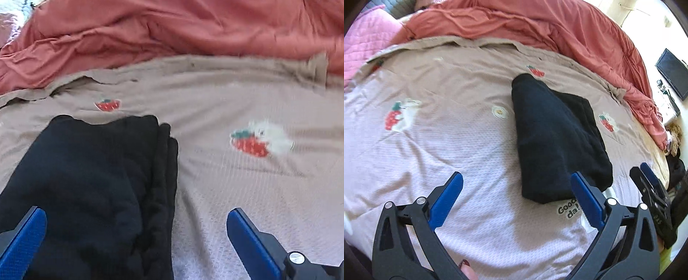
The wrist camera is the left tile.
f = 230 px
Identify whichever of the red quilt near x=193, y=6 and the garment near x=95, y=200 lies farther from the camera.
red quilt
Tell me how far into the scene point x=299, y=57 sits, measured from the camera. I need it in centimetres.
50
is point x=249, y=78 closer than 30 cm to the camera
no
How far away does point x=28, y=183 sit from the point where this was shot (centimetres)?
20
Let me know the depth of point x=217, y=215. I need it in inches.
9
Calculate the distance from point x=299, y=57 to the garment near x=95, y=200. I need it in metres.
0.58
